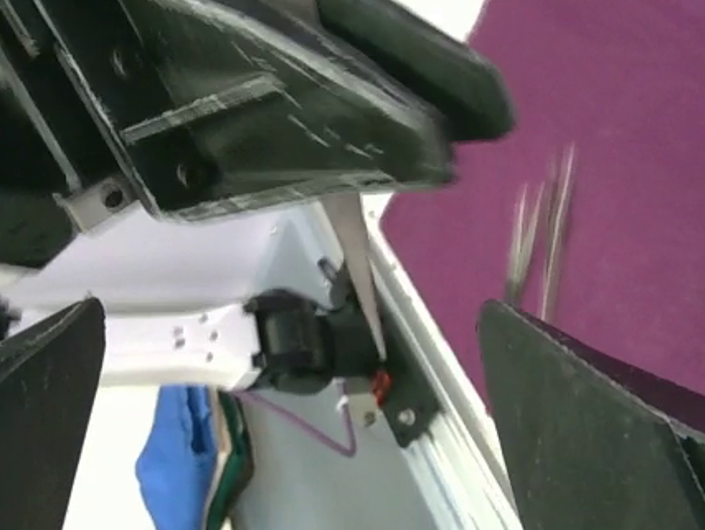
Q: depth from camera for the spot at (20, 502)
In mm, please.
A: About 100 millimeters.
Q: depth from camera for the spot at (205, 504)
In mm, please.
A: About 947 millimeters.
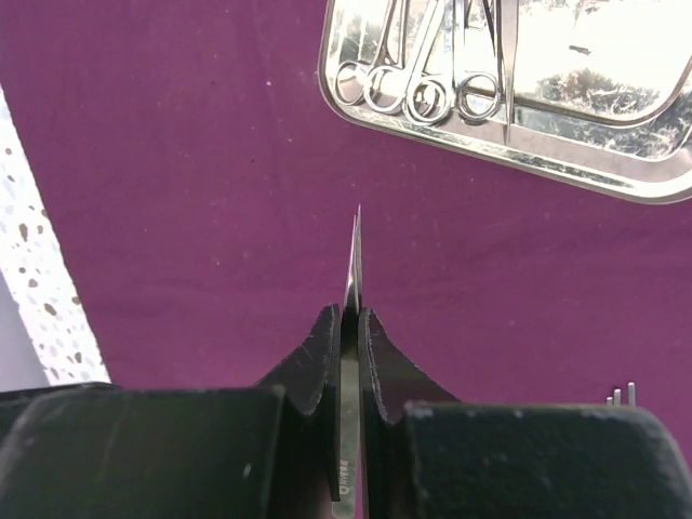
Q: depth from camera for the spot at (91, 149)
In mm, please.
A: About 403 millimeters.
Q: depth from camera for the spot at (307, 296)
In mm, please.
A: About 367 millimeters.
